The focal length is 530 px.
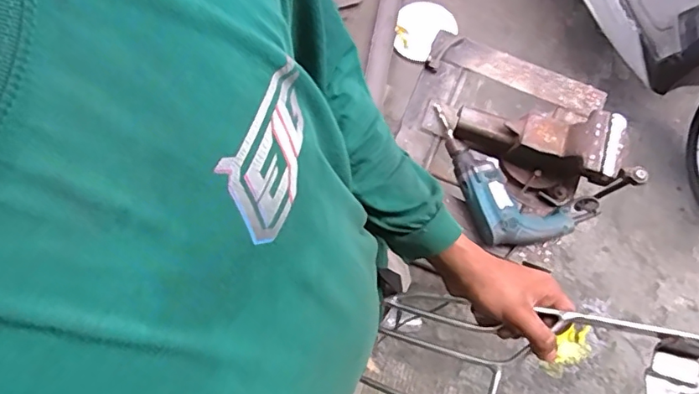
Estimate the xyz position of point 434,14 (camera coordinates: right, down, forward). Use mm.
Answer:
(281, -601, 1760)

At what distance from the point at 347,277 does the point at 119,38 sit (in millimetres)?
199

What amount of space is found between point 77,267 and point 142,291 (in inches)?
1.12

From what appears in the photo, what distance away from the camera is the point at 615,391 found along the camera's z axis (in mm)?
1471

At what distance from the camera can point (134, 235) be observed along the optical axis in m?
0.20

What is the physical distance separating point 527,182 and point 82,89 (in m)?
1.03

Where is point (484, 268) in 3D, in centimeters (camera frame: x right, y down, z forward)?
(13.2, 7.0, 51.9)

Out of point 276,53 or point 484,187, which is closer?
point 276,53

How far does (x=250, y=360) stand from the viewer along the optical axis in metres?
0.27

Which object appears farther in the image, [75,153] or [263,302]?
[263,302]

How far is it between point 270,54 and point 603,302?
1.53 metres

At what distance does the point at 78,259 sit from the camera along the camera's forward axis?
18.9 cm

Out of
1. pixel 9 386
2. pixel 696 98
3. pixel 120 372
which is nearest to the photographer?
pixel 9 386

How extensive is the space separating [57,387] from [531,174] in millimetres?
1031

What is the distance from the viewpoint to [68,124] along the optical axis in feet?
0.60

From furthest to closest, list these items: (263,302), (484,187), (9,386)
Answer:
1. (484,187)
2. (263,302)
3. (9,386)

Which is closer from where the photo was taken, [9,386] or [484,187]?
[9,386]

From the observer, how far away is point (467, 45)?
1.20 meters

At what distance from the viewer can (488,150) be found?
1112 mm

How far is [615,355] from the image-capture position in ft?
4.91

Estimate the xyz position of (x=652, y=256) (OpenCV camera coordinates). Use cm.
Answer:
(89.6, 17.5, 157.9)

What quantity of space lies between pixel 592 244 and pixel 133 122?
1.59m

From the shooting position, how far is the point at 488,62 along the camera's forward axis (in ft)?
3.94
